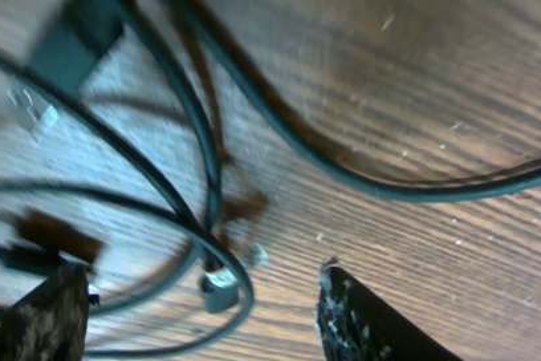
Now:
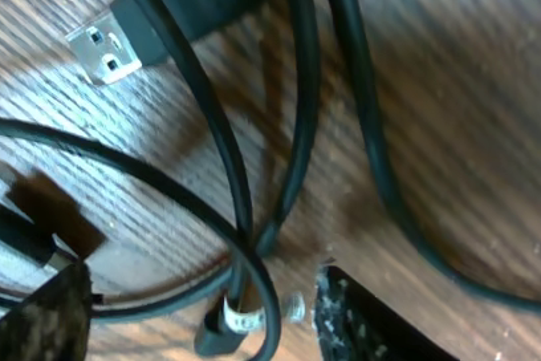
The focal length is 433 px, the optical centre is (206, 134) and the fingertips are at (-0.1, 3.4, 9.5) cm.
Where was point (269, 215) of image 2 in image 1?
[209, 189]
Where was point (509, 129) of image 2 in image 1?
[368, 60]
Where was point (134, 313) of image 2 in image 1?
[149, 295]
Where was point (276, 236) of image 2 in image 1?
[226, 202]
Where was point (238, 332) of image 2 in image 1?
[224, 287]
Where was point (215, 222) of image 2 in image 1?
[160, 214]
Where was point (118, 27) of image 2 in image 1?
[25, 85]
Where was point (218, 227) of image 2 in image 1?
[165, 217]
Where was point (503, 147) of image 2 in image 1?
[371, 76]
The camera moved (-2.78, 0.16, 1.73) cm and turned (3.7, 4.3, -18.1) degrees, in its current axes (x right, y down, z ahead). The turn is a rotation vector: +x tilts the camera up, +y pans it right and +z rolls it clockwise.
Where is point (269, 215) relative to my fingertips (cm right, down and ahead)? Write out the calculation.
Same point in image 1: (209, 189)
Lens distortion: small
Corrected for the turn = (209, 189) rotated by (-3.7, -4.3, 18.1) degrees = (155, 211)
Disparity in x = 155 - 269 = -114 px
Pixels from centre = 155 - 206 = -51 px
Depth = (focal length · move right - pixels from centre · move ahead) / disparity = (433 · (-2.78) - (-51) · 1.73) / (-114) = (-1203.74 - (-88.23)) / (-114) = -1115.51 / (-114) = 9.8 cm
Right of the camera = (x - centre x) · depth / focal length = (269 - 206) · 9.8 / 433 = 1.4 cm
Down from the camera = (y - centre y) · depth / focal length = (215 - 134) · 9.8 / 433 = 1.8 cm
Offset = (right, down, depth) - fingertips = (1.4, 1.8, 9.8) - (-0.1, 3.4, 9.5) = (1.5, -1.6, 0.3) cm
If I closed now, would that point be between the fingertips? maybe
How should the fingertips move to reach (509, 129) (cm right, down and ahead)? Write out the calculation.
Same point in image 1: (368, 60)
Lens distortion: small
Corrected for the turn = (368, 60) rotated by (-3.7, -4.3, 18.1) degrees = (342, 137)
Disparity in x = 342 - 509 = -167 px
Pixels from centre = 342 - 206 = 136 px
Depth = (focal length · move right - pixels from centre · move ahead) / disparity = (433 · (-2.78) - 136 · 1.73) / (-167) = (-1203.74 - 235.28) / (-167) = -1439.02 / (-167) = 8.6 cm
Right of the camera = (x - centre x) · depth / focal length = (509 - 206) · 8.6 / 433 = 6.0 cm
Down from the camera = (y - centre y) · depth / focal length = (129 - 134) · 8.6 / 433 = -0.1 cm
Offset = (right, down, depth) - fingertips = (6.0, -0.1, 8.6) - (-0.1, 3.4, 9.5) = (6.1, -3.5, -0.9) cm
If I closed now, would that point be between the fingertips? no
